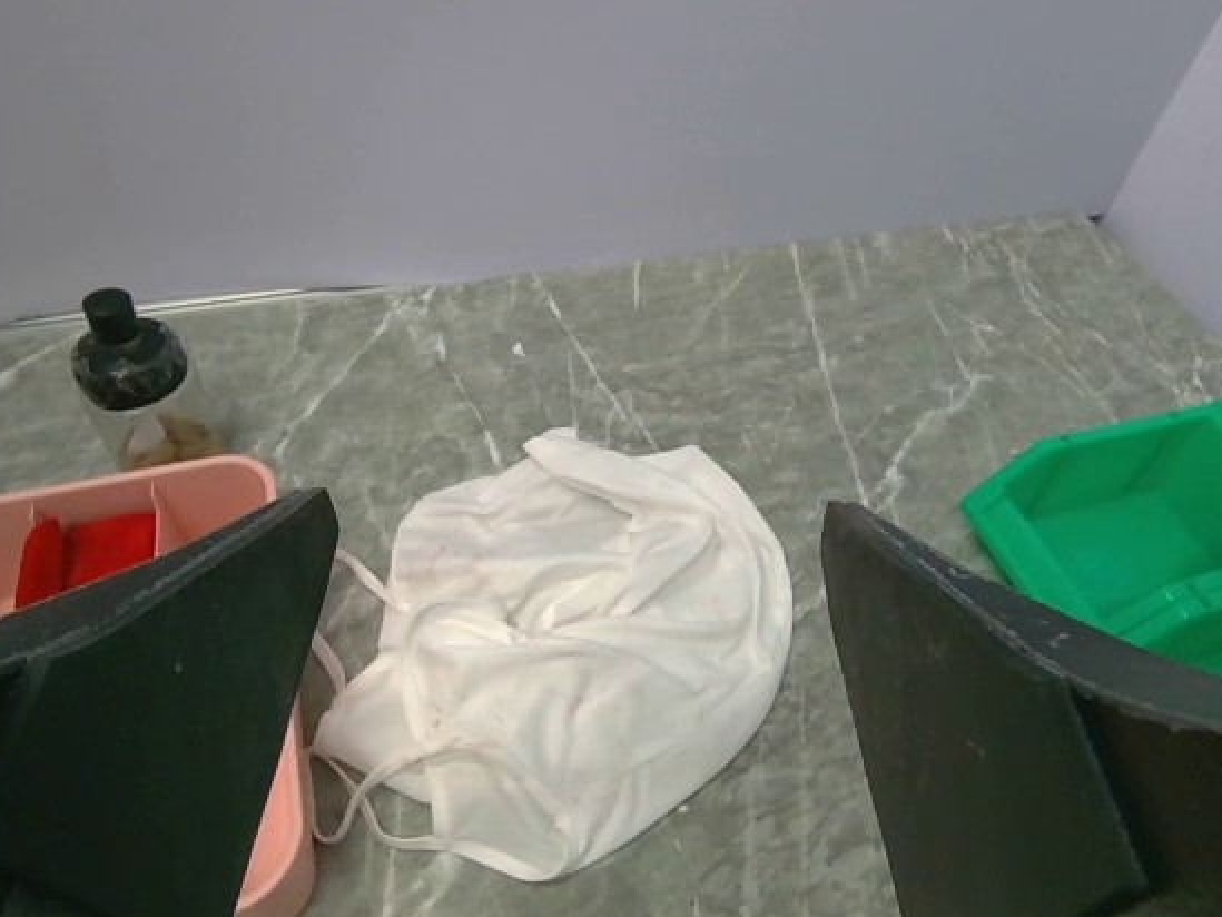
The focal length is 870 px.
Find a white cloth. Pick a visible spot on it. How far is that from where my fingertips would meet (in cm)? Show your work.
Where the fingertips would meet: pixel (576, 516), depth ≈ 14.9 cm
White cloth: pixel (586, 624), depth ≈ 49.3 cm
Ahead = object depth − fingertip depth = 49.3 − 14.9 = 34.4 cm
Right of the fingertips ≈ -0.8 cm
Down from the fingertips ≈ 10.2 cm
Straight-line distance = √(ahead² + right² + down²) = √(34.4² + (-0.8)² + 10.2²) = 35.9 cm
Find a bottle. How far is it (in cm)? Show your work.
Position in the image: (141, 390)
Edge pixels: (85, 406), (187, 358)
Span in the image = √((187 − 85)² + (406 − 358)²) = 113 px
Real span ≈ 6.1 cm
Distance from the camera = focal length × real span ÷ span in the image = 870 × 6.1 ÷ 113 = 47.0 cm
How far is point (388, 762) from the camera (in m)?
0.441
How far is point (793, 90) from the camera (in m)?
0.690
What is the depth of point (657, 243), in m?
0.768
